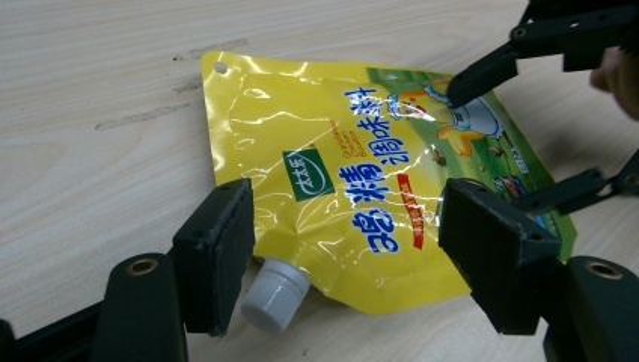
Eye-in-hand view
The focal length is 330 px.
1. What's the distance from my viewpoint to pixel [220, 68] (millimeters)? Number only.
185
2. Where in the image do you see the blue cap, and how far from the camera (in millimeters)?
No blue cap visible
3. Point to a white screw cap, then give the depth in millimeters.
[273, 296], 127 mm
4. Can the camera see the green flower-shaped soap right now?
No
